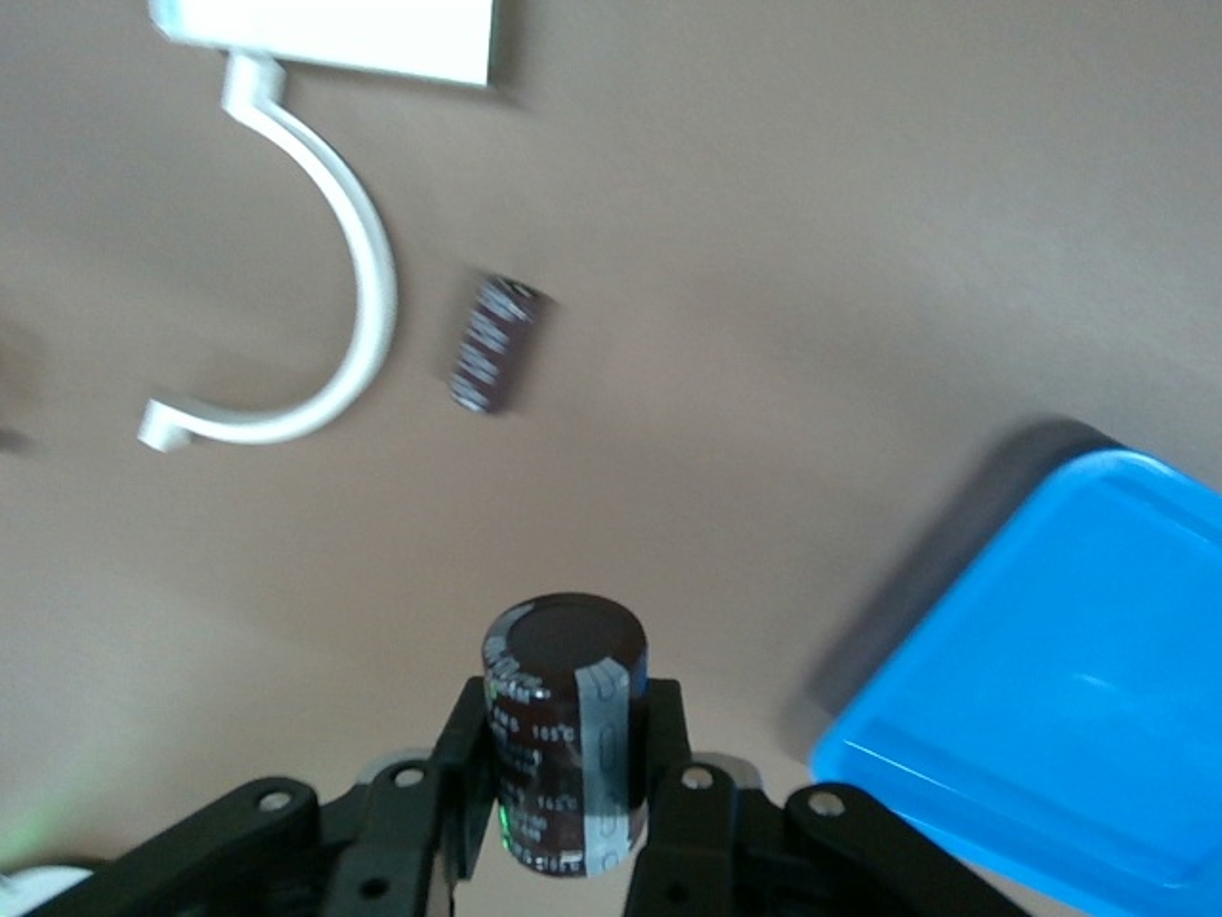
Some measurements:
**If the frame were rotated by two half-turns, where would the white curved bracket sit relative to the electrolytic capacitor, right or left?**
Left

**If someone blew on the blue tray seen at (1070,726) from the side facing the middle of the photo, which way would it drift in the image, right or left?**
Right

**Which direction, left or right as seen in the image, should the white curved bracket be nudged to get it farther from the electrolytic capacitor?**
Left

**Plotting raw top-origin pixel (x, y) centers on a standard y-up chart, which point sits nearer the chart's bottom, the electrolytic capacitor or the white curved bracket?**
The white curved bracket

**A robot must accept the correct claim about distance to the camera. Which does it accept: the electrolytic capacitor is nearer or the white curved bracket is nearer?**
The electrolytic capacitor is nearer

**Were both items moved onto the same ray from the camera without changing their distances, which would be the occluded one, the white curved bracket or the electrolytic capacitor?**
The white curved bracket

